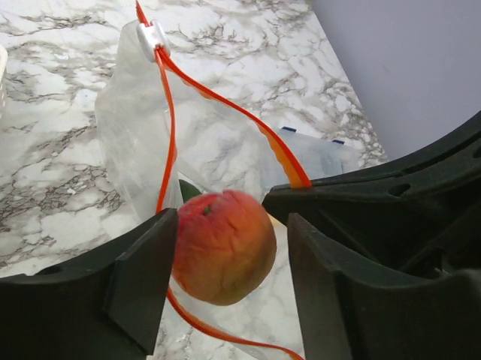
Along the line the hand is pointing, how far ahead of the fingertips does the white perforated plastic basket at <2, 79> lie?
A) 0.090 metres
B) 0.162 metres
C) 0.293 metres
B

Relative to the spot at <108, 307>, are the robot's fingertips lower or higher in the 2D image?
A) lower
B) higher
B

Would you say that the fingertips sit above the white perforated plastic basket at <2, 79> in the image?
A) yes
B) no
B

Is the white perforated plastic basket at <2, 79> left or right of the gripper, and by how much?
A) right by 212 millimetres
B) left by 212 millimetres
B

